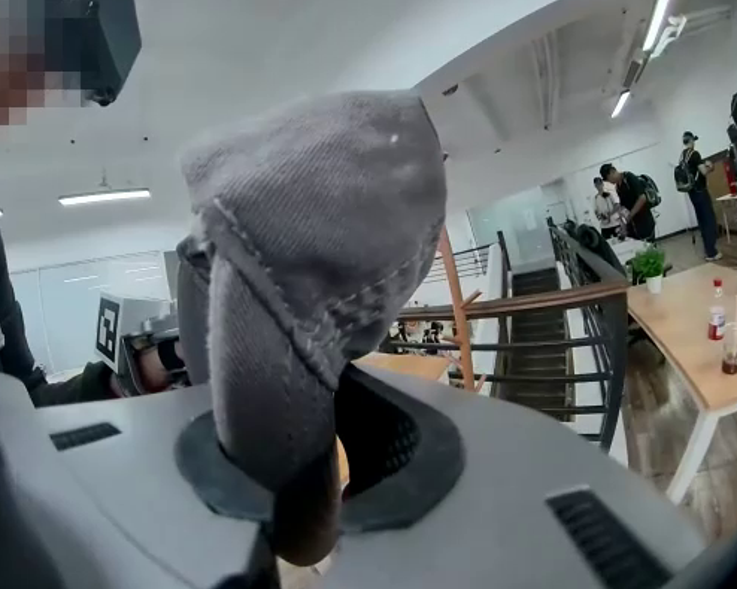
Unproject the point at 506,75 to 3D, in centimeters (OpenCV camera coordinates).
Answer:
(203.5, -278.7, 200.2)

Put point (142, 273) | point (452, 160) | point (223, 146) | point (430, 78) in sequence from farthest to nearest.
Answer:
point (452, 160), point (142, 273), point (430, 78), point (223, 146)

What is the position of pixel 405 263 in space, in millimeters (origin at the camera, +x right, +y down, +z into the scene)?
(13, -11, 77)

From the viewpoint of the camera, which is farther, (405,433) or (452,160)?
(452,160)

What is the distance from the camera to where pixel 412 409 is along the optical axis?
2.86 inches

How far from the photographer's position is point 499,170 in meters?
3.903

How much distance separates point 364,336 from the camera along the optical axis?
8.2 cm

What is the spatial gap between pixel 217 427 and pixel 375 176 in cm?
9.0

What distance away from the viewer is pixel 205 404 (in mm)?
60

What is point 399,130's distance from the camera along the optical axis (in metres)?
0.067

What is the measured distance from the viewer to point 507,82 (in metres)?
2.171

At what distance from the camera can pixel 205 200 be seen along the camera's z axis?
46 mm

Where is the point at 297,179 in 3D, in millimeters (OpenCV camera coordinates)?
(-19, -31, 53)

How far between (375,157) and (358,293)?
0.044 m

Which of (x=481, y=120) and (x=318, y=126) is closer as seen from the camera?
(x=318, y=126)

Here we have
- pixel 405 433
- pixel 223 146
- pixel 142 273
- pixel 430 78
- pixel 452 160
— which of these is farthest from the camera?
pixel 452 160

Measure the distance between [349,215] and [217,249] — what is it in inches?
1.50

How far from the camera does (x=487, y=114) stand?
2.807 m

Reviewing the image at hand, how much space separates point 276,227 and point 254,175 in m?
0.016

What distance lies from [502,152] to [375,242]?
503.3 cm

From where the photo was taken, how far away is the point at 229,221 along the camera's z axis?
4.8cm

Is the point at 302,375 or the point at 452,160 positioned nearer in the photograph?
the point at 302,375

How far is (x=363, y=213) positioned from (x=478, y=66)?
125.2cm
